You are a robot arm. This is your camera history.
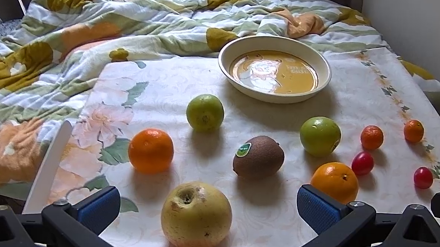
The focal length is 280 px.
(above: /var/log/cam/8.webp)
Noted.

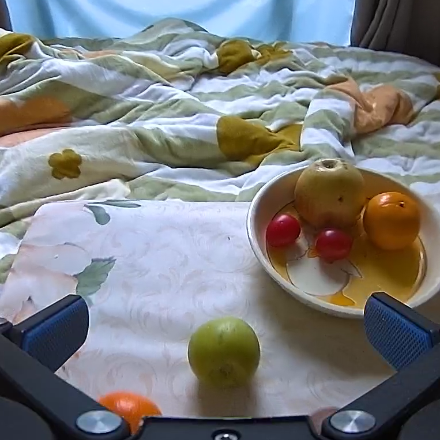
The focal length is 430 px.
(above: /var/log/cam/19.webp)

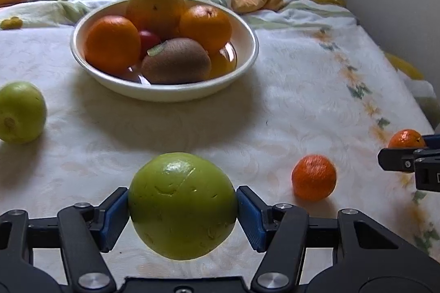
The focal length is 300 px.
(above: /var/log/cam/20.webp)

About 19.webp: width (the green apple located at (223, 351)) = 50 mm
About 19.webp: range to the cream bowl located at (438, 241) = 376 mm
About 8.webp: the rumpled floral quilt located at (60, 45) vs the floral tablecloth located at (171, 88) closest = the floral tablecloth
